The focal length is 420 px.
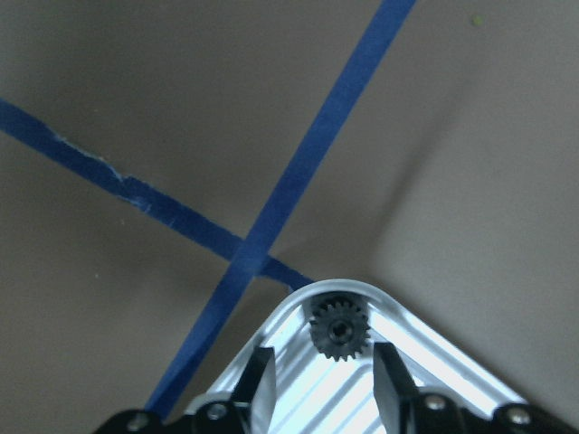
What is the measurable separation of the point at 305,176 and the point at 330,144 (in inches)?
0.59

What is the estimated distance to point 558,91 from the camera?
0.499 feet

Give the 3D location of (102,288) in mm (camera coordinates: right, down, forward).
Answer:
(-71, 27, 159)

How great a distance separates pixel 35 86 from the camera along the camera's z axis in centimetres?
14.6

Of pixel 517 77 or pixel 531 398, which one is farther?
pixel 531 398

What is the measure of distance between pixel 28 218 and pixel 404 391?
14.2 centimetres

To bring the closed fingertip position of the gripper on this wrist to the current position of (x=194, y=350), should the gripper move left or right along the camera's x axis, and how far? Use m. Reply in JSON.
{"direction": "left", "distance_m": 0.049}

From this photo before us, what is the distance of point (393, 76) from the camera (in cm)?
14.9

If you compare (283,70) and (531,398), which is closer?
(283,70)

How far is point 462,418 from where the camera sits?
10.5 centimetres

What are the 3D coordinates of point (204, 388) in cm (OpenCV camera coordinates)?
(-3.5, 6.8, 16.7)

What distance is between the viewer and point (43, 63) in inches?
5.70

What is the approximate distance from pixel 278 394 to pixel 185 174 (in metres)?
0.093

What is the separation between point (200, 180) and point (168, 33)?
0.052 meters

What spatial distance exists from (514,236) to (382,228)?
0.051 metres

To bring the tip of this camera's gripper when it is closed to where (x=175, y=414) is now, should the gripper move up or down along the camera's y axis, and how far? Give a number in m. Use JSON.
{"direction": "down", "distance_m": 0.022}

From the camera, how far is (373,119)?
15.2 cm

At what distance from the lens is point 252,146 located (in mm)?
152

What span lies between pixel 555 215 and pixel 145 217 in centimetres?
15.5

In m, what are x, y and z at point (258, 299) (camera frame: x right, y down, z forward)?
(-0.013, 0.032, 0.162)

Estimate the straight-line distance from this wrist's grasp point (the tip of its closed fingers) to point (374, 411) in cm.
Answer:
3.1

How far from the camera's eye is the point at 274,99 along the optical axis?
5.88 inches

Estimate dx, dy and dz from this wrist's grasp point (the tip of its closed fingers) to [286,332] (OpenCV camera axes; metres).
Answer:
(-0.014, -0.013, 0.002)

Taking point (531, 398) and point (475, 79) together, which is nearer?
point (475, 79)

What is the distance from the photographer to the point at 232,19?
144mm
